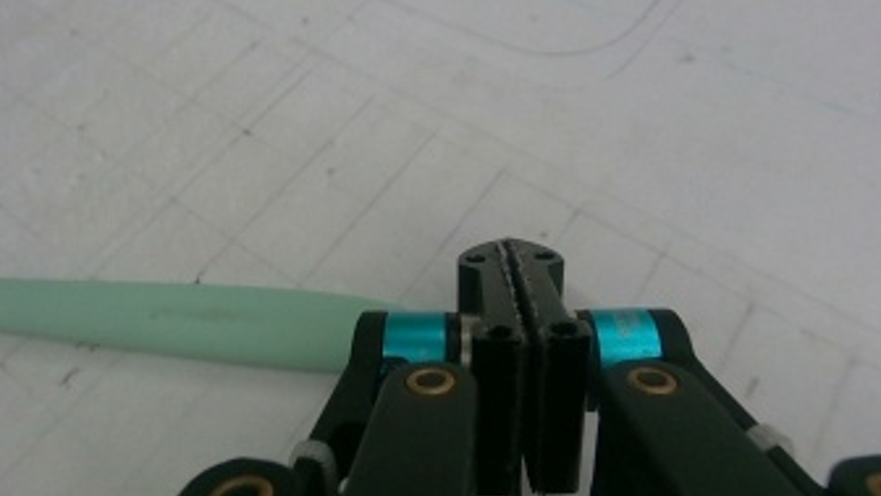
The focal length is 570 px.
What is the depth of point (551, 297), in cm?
8.4
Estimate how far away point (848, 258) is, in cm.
11.7
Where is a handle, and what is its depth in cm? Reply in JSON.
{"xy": [127, 310], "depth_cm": 11.8}
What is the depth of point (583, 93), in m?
0.140
